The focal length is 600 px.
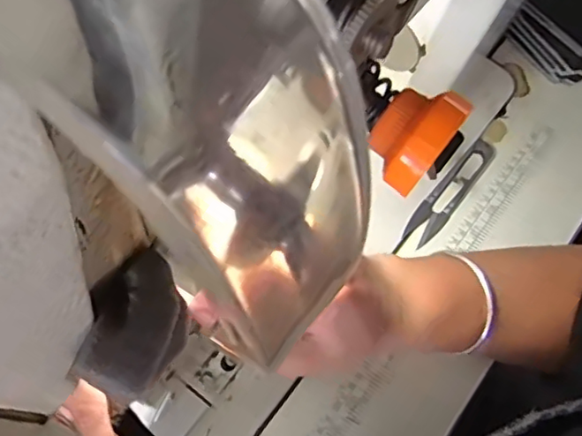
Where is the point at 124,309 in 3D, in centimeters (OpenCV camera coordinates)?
(-3.6, 2.0, 13.0)

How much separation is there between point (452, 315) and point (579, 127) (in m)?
0.302

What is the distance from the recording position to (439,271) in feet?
1.181

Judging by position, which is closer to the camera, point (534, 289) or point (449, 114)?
point (449, 114)

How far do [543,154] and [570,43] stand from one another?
0.103m

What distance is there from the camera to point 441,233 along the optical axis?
1.652ft

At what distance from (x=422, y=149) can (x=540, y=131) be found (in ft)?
1.555

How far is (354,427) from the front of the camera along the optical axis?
0.439 meters

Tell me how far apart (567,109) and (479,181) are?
0.396ft

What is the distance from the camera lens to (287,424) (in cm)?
44.1

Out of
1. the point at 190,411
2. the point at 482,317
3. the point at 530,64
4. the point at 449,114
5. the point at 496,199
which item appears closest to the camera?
the point at 449,114

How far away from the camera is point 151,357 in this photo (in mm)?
131

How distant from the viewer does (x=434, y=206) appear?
0.514m

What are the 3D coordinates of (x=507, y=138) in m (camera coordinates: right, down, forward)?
(0.195, -0.072, 0.543)

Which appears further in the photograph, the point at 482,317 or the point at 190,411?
the point at 190,411

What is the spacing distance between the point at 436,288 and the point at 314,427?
16.1 cm

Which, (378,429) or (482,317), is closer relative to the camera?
(482,317)

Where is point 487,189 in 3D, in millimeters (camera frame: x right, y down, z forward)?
(169, -25, 519)

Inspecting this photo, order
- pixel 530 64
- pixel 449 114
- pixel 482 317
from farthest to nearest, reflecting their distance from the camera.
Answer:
pixel 530 64
pixel 482 317
pixel 449 114

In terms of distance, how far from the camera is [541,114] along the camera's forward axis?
1.817ft

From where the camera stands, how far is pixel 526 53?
1.901ft

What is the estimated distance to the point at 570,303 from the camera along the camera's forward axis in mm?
359
